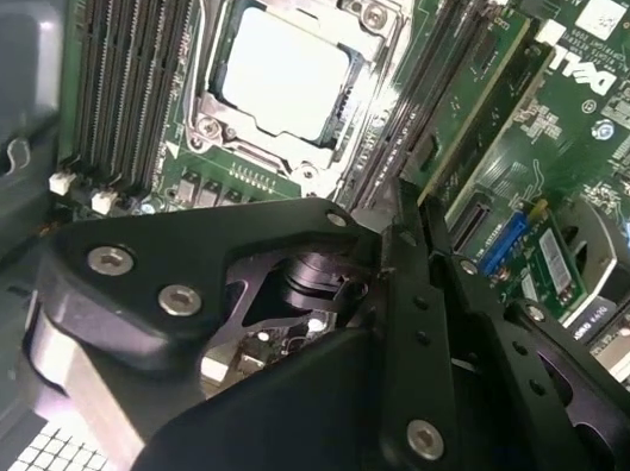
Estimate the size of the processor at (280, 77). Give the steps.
Actual span ≈ 4.4 cm
Edge pixels: (229, 54), (334, 102)
Apparent span = sqrt((334 - 229)^2 + (102 - 54)^2) = 115 px
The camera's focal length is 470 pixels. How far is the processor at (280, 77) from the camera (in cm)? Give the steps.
Distance from the camera = focal length * actual span / apparent span = 470 * 4.4 / 115 = 18.0 cm
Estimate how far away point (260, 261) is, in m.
0.097
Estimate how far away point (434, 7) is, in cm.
16.9
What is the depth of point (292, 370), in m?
0.075
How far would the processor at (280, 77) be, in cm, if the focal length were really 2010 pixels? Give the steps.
Distance from the camera = focal length * actual span / apparent span = 2010 * 4.4 / 115 = 76.9 cm
